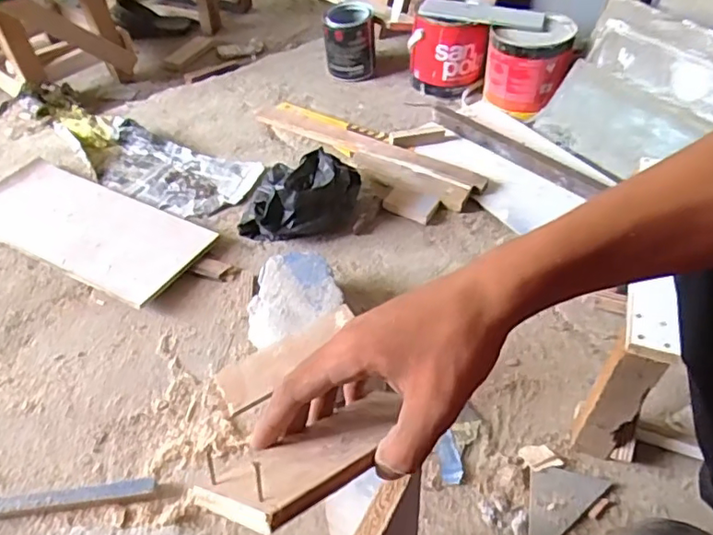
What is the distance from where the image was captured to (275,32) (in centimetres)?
152.4

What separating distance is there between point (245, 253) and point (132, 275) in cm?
16.6

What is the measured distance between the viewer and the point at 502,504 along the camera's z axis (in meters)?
0.64

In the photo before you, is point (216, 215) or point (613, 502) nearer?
point (613, 502)

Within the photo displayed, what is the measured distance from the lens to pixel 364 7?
3.960 feet

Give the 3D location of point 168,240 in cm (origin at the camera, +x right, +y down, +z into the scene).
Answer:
(-28.3, -4.0, 87.0)

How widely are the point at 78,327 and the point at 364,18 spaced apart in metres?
0.82

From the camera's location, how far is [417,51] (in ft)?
3.75

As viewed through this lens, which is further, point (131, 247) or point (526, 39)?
point (526, 39)

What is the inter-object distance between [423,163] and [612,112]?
35.2 centimetres

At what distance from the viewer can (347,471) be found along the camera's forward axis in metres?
0.30

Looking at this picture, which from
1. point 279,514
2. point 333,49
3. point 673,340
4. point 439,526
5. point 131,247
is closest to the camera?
point 279,514

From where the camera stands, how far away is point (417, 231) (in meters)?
0.93

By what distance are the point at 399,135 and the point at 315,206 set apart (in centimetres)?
27.2

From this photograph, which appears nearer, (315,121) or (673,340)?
(673,340)

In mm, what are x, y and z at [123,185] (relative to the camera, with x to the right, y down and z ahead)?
(-399, -141, 991)

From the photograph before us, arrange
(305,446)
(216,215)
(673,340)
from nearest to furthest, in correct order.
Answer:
1. (305,446)
2. (673,340)
3. (216,215)

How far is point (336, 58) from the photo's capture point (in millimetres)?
1213

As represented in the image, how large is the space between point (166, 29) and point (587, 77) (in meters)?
1.03

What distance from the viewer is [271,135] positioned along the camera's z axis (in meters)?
1.09

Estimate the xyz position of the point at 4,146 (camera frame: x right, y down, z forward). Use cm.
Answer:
(-67.2, -23.0, 109.2)

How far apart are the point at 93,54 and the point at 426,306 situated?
1.17 m

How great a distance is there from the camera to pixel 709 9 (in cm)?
97.1
